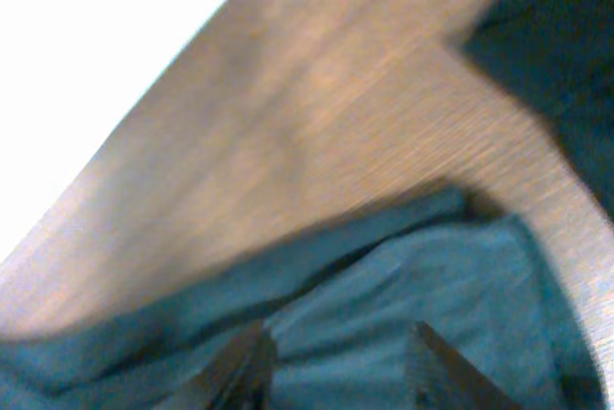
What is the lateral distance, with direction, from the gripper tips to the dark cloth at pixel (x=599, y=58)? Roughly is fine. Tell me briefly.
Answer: Approximately 14cm to the right.
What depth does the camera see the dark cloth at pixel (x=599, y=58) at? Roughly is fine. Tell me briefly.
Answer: It's roughly 20cm from the lens.
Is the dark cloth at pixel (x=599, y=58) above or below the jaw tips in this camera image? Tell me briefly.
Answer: In the camera image, the dark cloth at pixel (x=599, y=58) is above the jaw tips.
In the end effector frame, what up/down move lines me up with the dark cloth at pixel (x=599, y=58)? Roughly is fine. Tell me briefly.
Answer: Just 6cm up.
